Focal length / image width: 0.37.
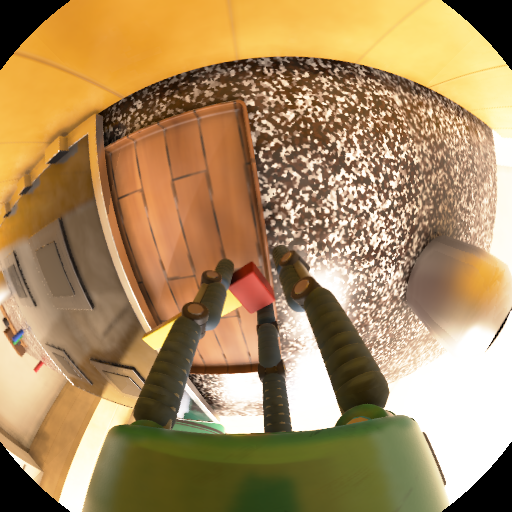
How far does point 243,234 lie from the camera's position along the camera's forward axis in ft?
0.664

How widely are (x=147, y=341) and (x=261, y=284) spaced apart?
0.167 meters

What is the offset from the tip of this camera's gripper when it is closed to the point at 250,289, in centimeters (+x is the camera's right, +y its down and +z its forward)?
(-0.6, 0.6, -1.1)

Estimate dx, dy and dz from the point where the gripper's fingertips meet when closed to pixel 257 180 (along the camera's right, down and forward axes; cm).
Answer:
(0.0, -9.2, 0.3)

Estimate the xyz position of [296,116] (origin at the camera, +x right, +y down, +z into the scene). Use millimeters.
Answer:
(42, -146, 159)

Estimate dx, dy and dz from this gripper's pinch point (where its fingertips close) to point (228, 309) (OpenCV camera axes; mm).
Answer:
(-27, 30, 11)

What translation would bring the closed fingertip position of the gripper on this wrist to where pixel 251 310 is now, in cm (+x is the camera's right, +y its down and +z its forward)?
(-0.5, 2.7, -0.3)

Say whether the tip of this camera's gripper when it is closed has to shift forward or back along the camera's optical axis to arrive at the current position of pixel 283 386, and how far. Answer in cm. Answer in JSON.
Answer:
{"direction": "back", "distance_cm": 6.6}

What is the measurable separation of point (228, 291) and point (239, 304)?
17 mm

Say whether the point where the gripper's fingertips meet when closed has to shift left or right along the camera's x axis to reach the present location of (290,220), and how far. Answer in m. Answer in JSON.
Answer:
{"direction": "right", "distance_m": 0.036}

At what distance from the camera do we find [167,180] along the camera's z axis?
0.179m

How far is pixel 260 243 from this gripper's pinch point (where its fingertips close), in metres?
0.053

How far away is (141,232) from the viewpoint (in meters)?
0.199

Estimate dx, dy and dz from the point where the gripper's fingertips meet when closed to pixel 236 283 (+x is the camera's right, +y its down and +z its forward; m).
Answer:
(-0.017, 0.001, -0.013)

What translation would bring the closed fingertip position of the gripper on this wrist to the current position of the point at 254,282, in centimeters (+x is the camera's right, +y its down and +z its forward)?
(-0.2, 0.0, -1.3)

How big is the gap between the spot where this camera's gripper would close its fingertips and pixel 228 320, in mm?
109

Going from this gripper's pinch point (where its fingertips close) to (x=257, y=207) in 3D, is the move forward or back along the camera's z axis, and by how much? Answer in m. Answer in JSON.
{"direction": "forward", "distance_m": 0.024}

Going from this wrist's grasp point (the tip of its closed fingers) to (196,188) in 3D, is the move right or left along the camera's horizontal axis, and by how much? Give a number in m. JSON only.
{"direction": "left", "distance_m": 0.063}

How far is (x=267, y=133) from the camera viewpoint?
6.56 inches
